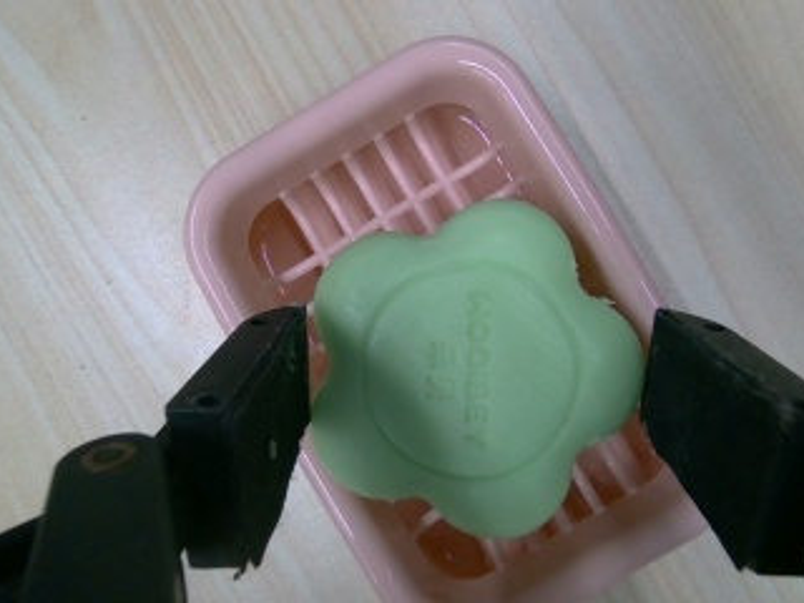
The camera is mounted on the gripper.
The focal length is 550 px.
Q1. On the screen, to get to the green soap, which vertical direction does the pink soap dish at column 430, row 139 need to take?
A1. down

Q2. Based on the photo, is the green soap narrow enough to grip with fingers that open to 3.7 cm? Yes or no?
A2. no

